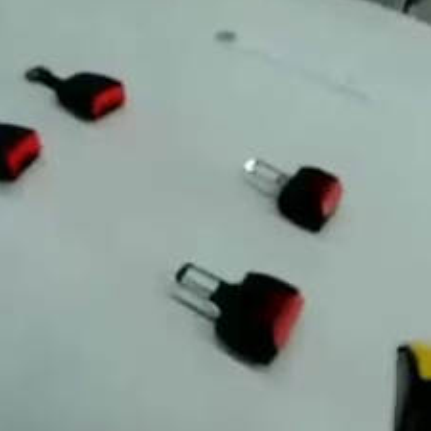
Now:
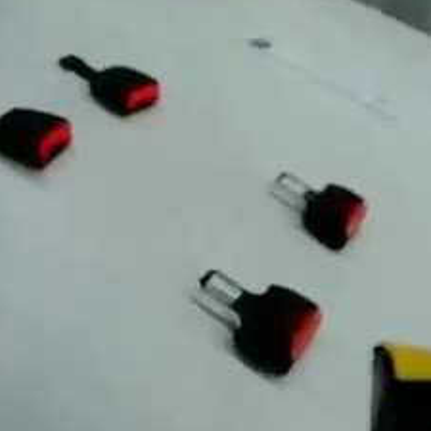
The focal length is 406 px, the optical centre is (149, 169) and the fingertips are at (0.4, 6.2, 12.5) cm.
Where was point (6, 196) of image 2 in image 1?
out of view
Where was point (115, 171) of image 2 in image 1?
[87, 176]
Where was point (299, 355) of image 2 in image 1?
[283, 342]
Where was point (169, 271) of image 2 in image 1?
[144, 268]
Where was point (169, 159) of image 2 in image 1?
[139, 159]
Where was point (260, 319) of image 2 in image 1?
[239, 308]
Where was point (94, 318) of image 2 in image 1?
[73, 321]
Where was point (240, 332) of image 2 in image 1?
[220, 322]
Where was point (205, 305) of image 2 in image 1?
[183, 299]
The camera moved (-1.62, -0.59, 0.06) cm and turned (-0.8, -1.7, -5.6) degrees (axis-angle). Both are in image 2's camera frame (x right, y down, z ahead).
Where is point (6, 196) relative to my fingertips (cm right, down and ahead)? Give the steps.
Match in image 1: out of view, so can't triangulate
Depth by eye ~ 32.7 cm
Right of the camera ~ -12.1 cm
Down from the camera ~ 2.3 cm
From the fingertips = (right, down, depth) - fingertips = (-12.1, 2.3, 32.7) - (0.4, 6.2, 12.5) = (-12.5, -3.9, 20.2) cm
Between the fingers? no
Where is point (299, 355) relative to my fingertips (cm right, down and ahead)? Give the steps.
Match in image 1: (283, 342)
Lens distortion: too large to triangulate
Depth by eye ~ 22.2 cm
Right of the camera ~ 9.4 cm
Down from the camera ~ 11.6 cm
From the fingertips = (right, down, depth) - fingertips = (9.4, 11.6, 22.2) - (0.4, 6.2, 12.5) = (9.0, 5.4, 9.7) cm
Between the fingers? no
